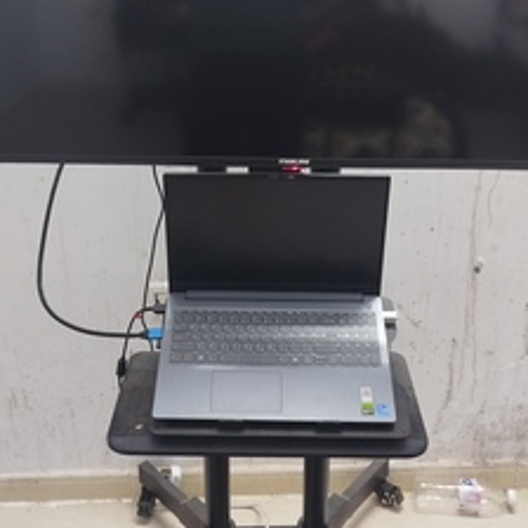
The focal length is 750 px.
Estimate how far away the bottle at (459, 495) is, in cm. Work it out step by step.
Opposite edges: (415, 495), (516, 500)
Actual span ≈ 22.8 cm
Apparent span = √((516 − 415)² + (500 − 495)²) = 101 px
Depth = focal length × actual span / apparent span = 750 × 22.8 / 101 = 169.3 cm
